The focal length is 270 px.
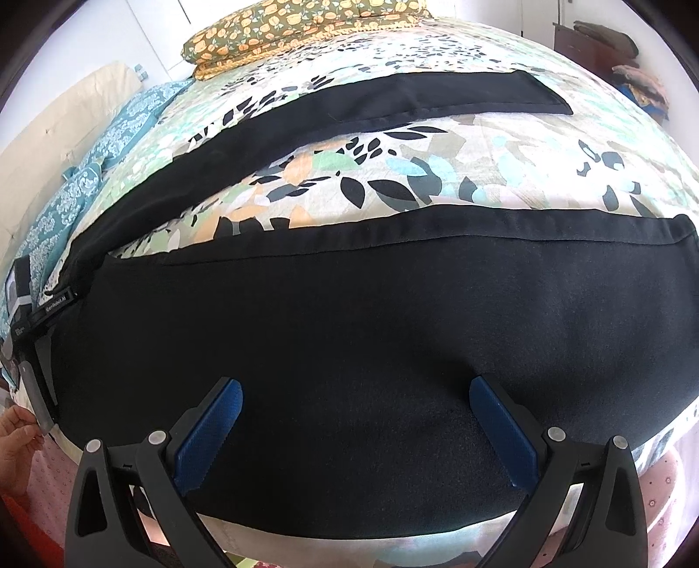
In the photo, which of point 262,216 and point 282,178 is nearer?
point 262,216

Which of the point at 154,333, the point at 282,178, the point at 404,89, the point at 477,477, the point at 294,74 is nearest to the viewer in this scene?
the point at 477,477

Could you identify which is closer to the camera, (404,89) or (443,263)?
(443,263)

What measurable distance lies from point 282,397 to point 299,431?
1.8cm

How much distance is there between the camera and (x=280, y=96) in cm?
33.7

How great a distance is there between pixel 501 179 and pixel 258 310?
0.178 metres

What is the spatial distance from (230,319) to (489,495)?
0.155m

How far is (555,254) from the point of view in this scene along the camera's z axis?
0.114 meters

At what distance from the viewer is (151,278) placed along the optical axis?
0.180 metres

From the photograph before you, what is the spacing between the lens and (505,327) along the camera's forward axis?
105 mm

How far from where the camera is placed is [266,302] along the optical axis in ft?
0.460

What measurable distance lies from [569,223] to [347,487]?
0.184 meters

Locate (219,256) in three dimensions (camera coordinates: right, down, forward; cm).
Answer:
(-9.3, -3.1, 16.9)

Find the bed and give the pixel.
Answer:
[349,546]

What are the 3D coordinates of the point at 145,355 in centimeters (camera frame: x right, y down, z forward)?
(-14.7, 3.8, 14.5)

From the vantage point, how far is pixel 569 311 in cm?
9.8

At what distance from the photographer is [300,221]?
17.1cm

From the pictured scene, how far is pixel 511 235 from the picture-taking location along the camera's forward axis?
4.89 inches
